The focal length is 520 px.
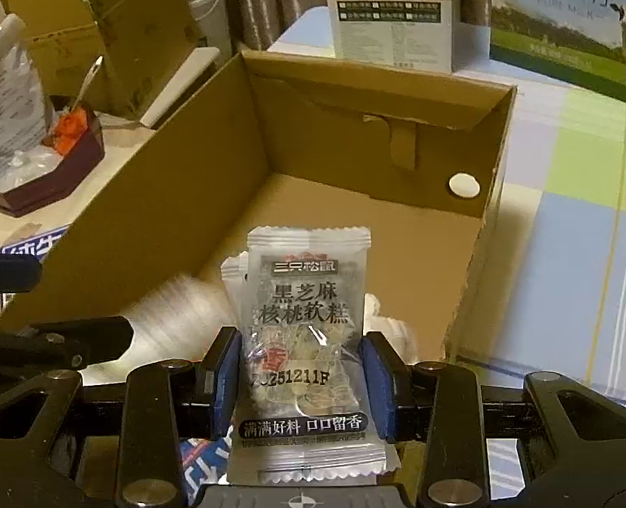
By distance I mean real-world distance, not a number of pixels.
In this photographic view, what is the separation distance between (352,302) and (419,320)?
0.750 ft

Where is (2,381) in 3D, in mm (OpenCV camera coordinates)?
(-89, 39, 129)

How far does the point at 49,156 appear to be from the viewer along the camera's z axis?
37.19 inches

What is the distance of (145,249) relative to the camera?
34.4 cm

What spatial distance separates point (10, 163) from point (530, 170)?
0.975m

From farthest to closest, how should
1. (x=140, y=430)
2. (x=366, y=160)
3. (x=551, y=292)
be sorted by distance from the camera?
(x=366, y=160) → (x=551, y=292) → (x=140, y=430)

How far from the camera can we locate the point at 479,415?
78mm

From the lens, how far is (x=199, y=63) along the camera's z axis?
4.369ft

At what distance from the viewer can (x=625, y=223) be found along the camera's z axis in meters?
0.384

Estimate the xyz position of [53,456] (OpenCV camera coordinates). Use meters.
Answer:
(-0.037, 0.030, 0.065)

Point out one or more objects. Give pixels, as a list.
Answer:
- clear snack packet (303,349)

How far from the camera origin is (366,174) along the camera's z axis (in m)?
0.424

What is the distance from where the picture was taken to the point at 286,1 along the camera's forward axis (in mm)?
1553

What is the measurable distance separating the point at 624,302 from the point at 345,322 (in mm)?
302

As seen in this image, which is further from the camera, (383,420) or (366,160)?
(366,160)

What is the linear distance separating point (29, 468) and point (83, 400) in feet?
0.092

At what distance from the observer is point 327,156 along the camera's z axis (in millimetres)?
426

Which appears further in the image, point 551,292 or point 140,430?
point 551,292
